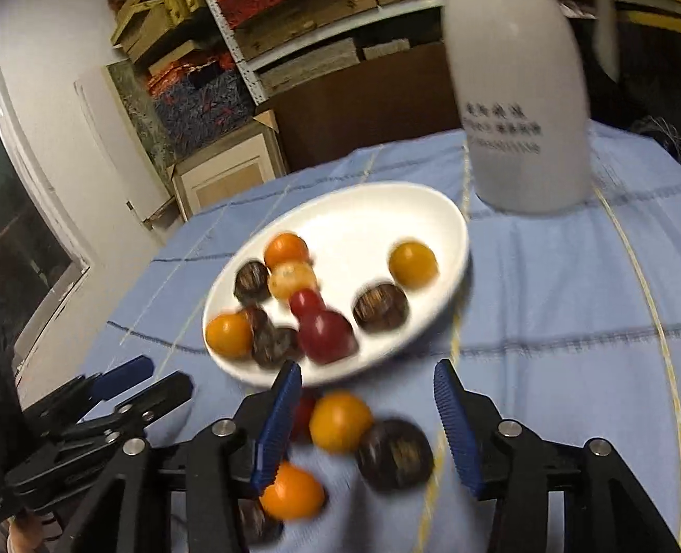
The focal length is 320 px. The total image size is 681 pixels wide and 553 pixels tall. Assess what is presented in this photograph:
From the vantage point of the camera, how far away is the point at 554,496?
0.353 feet

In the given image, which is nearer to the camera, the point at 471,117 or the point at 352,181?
the point at 471,117

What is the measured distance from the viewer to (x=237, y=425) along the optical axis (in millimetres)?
78

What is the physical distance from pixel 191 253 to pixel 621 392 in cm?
61.7

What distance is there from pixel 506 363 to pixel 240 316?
0.647 feet

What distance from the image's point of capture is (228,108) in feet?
3.989

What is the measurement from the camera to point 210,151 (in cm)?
123.9

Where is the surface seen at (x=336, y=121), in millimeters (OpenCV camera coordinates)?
(-22, -555, 1057)

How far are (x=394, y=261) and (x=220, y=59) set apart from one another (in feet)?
5.020

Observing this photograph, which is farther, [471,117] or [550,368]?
[471,117]

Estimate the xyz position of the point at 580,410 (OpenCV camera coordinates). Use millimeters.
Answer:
(137, 77, 134)

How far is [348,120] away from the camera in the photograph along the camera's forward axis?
41.05 inches

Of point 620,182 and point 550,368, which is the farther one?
point 620,182

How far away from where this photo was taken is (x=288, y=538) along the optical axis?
0.146 meters

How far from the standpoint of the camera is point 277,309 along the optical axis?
12.03 inches

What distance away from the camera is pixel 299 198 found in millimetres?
513

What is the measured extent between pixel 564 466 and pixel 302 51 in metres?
1.296

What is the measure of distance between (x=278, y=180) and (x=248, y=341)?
1.561ft

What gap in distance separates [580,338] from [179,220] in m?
1.681

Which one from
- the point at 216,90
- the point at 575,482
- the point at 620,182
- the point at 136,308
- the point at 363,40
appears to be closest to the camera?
the point at 575,482

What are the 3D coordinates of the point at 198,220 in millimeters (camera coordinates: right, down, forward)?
(-325, -129, 672)

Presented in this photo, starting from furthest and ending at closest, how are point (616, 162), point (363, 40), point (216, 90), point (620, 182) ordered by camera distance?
point (216, 90), point (363, 40), point (616, 162), point (620, 182)

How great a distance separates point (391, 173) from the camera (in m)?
0.449
